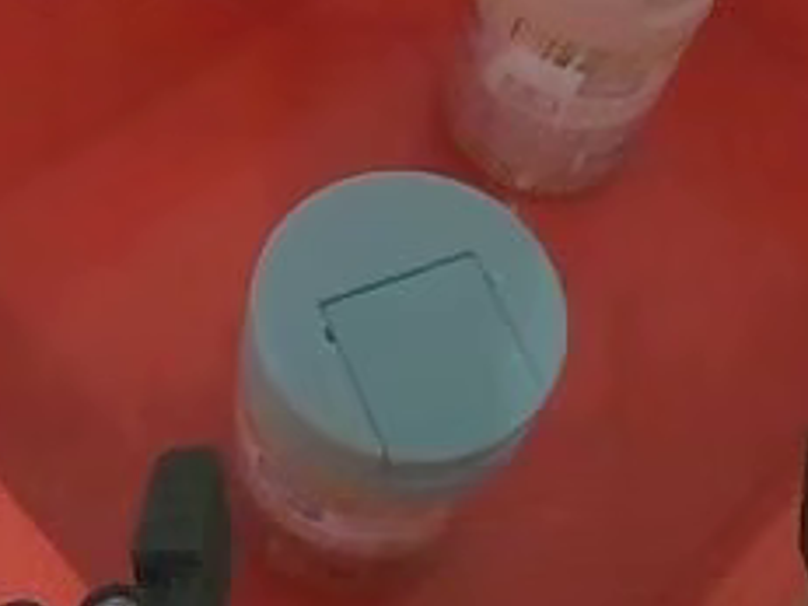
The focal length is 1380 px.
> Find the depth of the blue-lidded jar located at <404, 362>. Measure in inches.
8 in
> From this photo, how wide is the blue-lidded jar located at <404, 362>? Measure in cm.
5 cm
